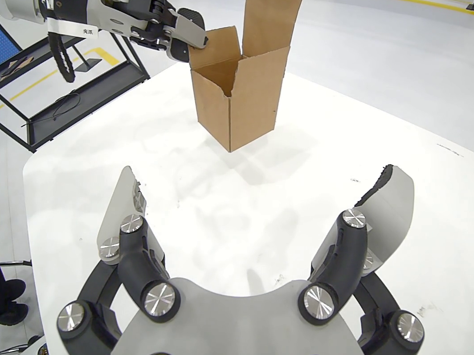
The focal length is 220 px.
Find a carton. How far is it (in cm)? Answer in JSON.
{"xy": [238, 99], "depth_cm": 24.8}
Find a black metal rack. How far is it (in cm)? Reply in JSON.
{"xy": [95, 96], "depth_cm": 133.8}
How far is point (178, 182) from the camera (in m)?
0.359
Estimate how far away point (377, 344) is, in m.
0.063
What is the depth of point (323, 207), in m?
0.287
